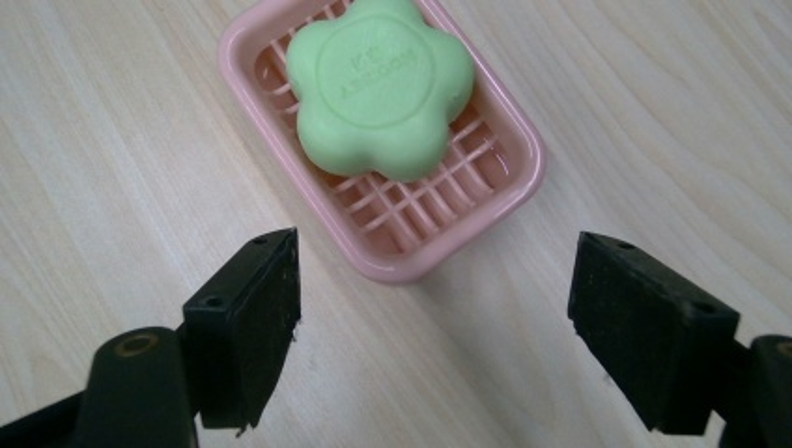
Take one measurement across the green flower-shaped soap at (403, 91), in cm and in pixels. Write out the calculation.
Actual size ~ 6.1 cm
Edges: (292, 91), (471, 91)
Size in the image = 471 - 292 = 179 px
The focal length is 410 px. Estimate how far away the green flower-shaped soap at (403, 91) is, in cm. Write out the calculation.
Depth = focal length * actual size / size in the image = 410 * 6.1 / 179 = 14.0 cm
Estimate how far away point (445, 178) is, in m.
0.165
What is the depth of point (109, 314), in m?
0.178
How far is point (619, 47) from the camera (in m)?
0.185
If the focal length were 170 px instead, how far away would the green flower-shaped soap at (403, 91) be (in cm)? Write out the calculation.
Depth = focal length * actual size / size in the image = 170 * 6.1 / 179 = 5.8 cm
